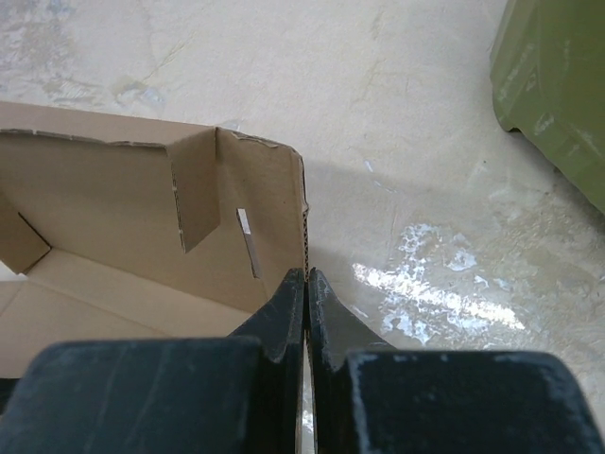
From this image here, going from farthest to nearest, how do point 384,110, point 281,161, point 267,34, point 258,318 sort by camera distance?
point 267,34 > point 384,110 > point 281,161 > point 258,318

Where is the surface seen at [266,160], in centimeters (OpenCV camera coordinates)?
(-1.6, -2.7, 13.7)

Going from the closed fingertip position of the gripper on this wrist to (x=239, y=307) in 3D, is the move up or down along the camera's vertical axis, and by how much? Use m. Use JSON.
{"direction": "down", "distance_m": 0.031}

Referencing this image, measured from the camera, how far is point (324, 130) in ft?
0.892

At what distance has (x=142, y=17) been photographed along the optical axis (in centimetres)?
33.2

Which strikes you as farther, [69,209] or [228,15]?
[228,15]

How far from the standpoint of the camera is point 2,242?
25.0 cm

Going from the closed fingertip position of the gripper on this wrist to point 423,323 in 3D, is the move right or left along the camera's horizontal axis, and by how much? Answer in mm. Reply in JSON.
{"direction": "right", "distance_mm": 71}

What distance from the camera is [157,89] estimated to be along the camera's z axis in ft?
1.014

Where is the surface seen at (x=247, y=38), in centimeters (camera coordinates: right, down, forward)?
(-5.2, -16.1, 30.5)

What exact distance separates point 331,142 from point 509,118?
0.377 feet

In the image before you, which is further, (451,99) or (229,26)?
(229,26)

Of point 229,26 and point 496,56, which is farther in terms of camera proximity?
point 229,26

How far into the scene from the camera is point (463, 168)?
24.6 cm

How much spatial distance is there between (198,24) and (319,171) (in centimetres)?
18.0

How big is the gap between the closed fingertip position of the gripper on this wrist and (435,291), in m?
0.116

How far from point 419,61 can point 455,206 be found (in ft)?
0.372

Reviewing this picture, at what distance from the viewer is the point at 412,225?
0.799ft

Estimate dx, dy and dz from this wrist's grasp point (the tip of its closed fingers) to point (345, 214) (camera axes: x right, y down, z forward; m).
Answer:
(0.025, -0.031, 0.104)

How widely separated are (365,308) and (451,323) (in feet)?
0.172

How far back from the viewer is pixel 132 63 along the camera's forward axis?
321 millimetres

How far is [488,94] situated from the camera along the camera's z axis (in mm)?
256

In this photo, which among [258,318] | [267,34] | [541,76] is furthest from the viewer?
[267,34]

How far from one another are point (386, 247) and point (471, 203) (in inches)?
2.43

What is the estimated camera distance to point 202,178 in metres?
0.150

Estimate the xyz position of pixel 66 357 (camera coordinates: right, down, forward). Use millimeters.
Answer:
(-22, 11, 33)

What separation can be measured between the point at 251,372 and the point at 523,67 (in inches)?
8.23
